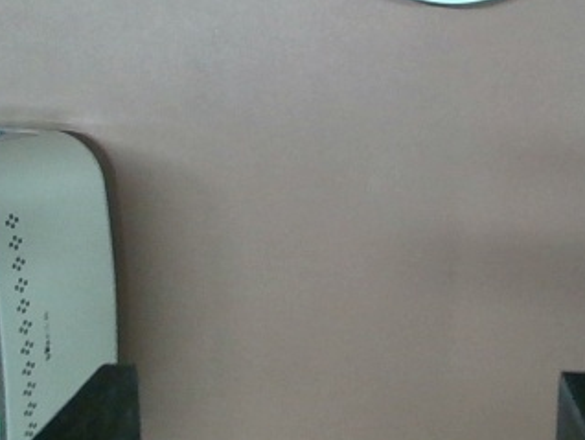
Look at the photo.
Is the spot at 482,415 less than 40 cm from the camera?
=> no
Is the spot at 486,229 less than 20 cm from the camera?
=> no
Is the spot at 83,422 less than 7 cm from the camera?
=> no
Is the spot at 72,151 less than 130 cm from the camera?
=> yes
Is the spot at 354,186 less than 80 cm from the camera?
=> yes
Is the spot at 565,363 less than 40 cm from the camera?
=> no
